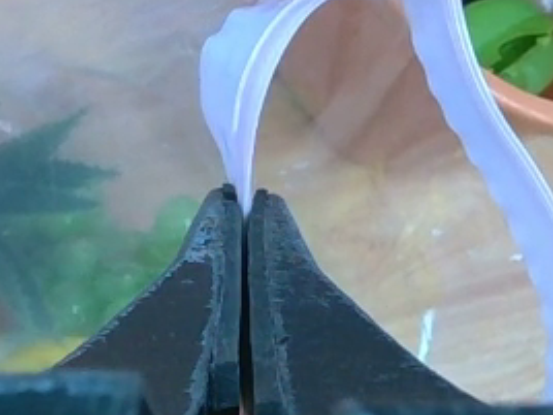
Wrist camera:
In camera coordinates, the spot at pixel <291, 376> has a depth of 8.0 centimetres.
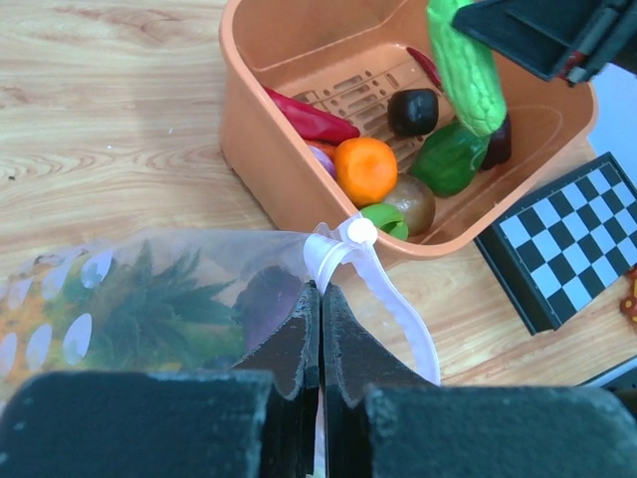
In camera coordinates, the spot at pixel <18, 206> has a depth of 39.0 centimetres.
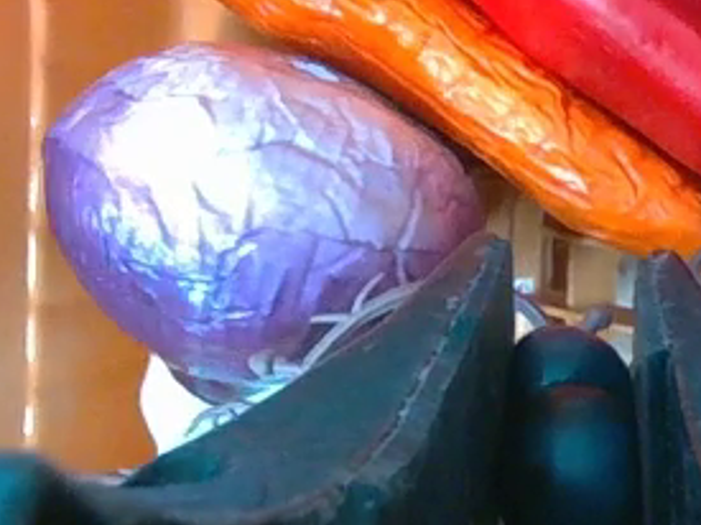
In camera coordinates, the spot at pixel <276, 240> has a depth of 18.1 centimetres.
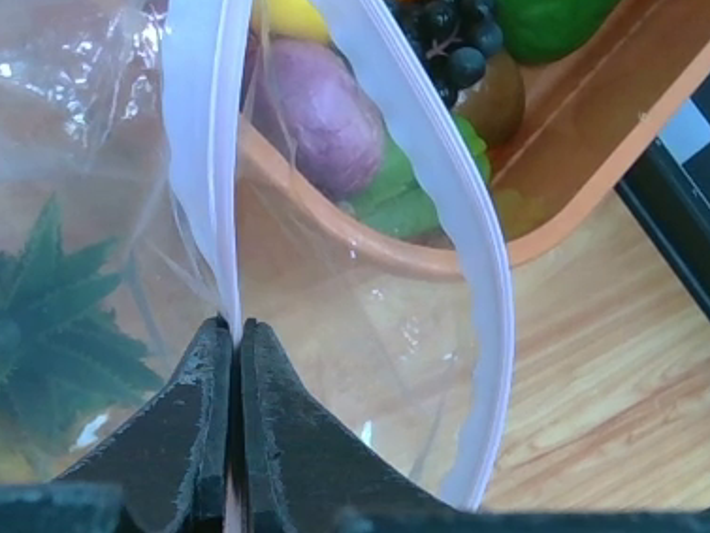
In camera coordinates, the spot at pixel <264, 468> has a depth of 8.5 centimetres.
